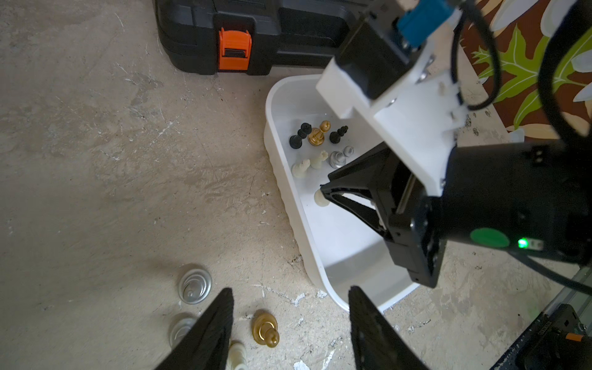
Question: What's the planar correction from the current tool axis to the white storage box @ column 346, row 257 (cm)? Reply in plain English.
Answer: The alignment correction needed for the white storage box @ column 346, row 257 in the gripper frame is 6.7 cm to the right and 11.2 cm down.

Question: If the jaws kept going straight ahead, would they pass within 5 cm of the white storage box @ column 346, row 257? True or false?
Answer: false

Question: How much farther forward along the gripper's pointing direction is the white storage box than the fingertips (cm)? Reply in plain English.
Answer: In the pointing direction, the distance still to close between the jaws and the white storage box is 13.3 cm.

